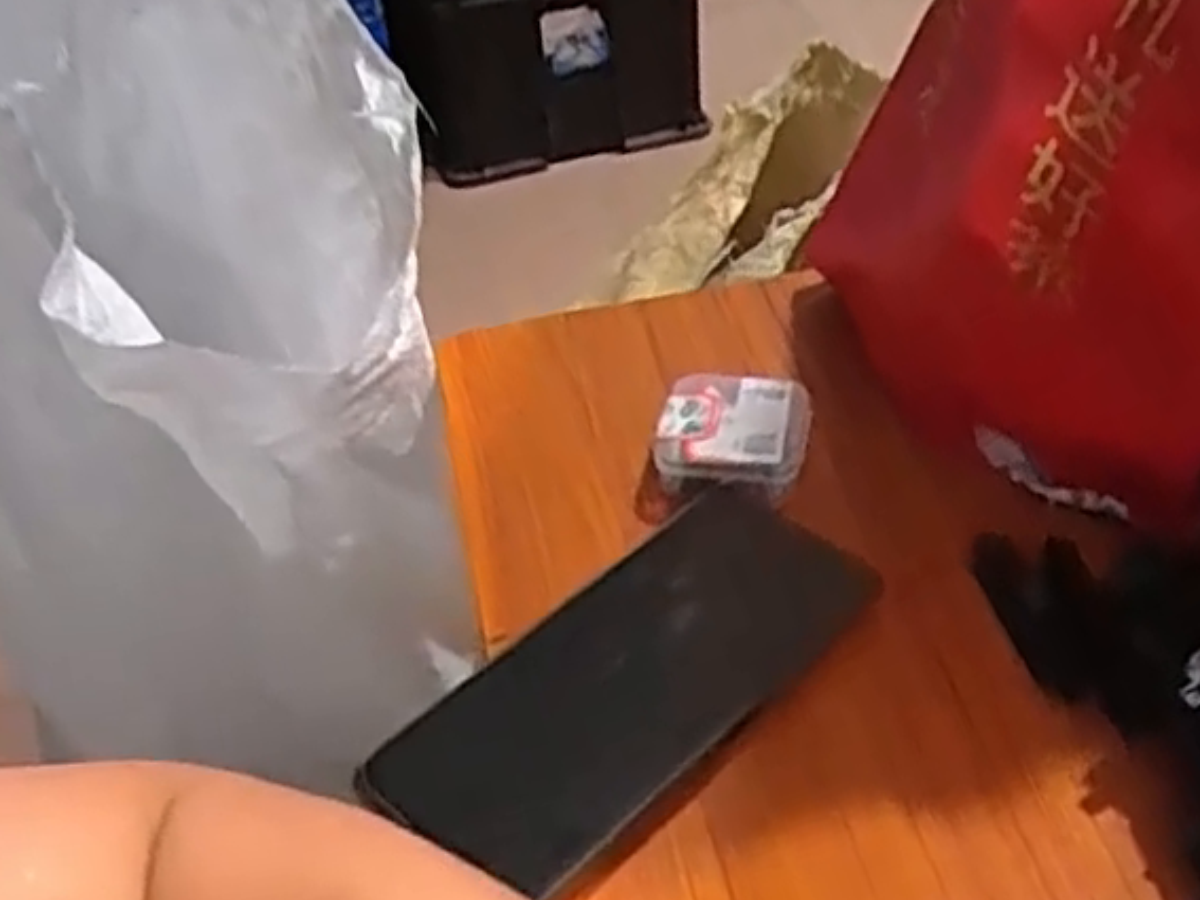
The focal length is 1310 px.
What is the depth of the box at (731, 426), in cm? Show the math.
Endpoints: (652, 434), (808, 433)
Physical span ≈ 5.9 cm
Span in the image = sqrt((808 - 652)^2 + (434 - 433)^2) = 156 px
Distance from the camera = focal length * physical span / span in the image = 1310 * 5.9 / 156 = 49.5 cm
